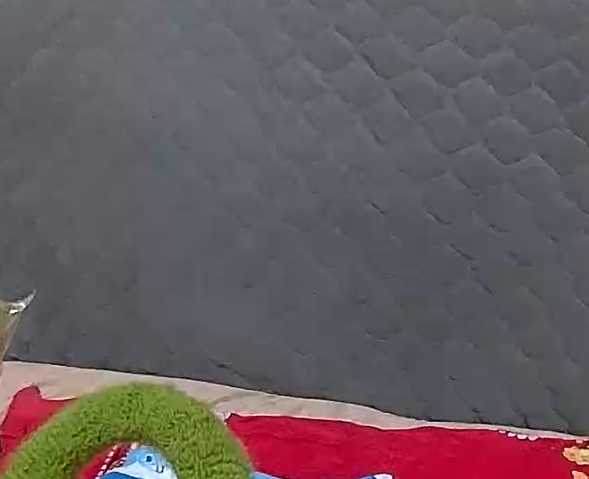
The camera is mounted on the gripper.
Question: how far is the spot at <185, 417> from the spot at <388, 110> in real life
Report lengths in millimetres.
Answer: 534

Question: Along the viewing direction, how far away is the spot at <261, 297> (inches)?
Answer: 26.3

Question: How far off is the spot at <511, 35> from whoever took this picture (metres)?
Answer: 0.558

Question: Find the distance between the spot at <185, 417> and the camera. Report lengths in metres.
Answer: 0.119

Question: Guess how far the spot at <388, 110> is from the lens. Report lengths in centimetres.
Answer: 60.1

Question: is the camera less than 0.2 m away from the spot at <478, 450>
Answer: no

